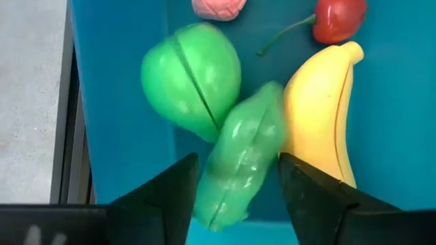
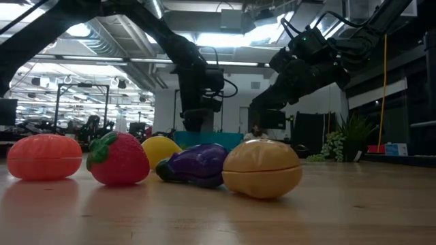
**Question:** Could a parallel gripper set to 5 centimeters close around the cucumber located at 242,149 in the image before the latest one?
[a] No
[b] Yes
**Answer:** b

